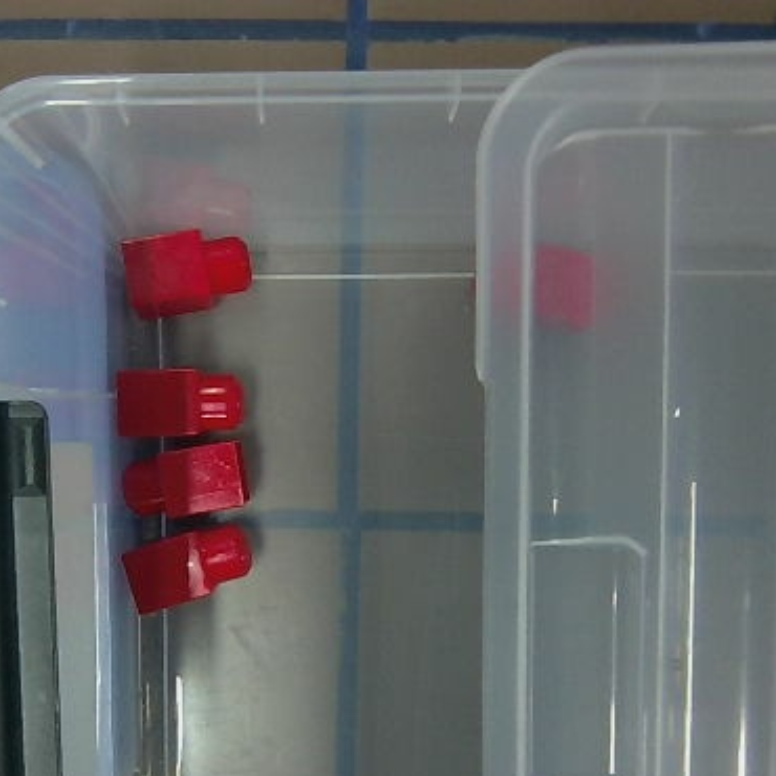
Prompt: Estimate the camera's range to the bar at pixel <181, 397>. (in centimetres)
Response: 44.2 centimetres

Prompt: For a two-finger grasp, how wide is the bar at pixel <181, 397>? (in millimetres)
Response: 30 millimetres

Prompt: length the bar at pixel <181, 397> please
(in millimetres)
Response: 58 millimetres

